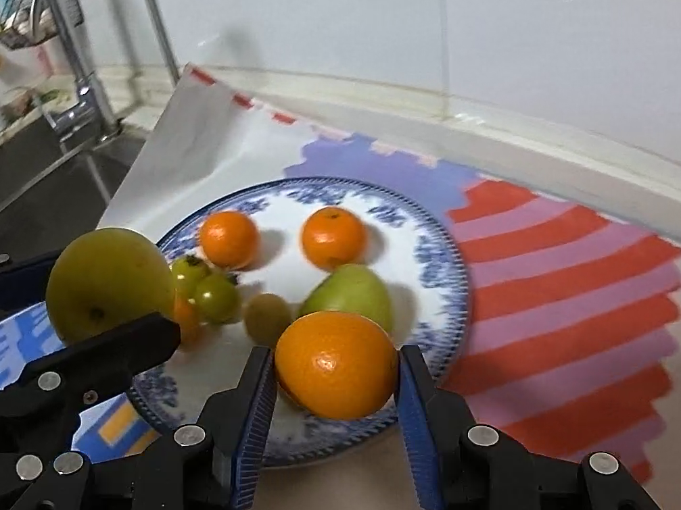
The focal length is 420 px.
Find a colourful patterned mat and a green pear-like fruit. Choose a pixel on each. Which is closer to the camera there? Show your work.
Colourful patterned mat: at (565, 267), depth ≈ 23.9 cm
Green pear-like fruit: at (348, 295), depth ≈ 19.0 cm
Compare the depths: 19.0 < 23.9
Closer to the camera: green pear-like fruit
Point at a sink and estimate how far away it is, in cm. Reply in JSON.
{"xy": [11, 185], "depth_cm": 52.8}
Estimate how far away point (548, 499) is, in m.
0.062
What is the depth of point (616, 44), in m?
0.193
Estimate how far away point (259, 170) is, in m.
0.373
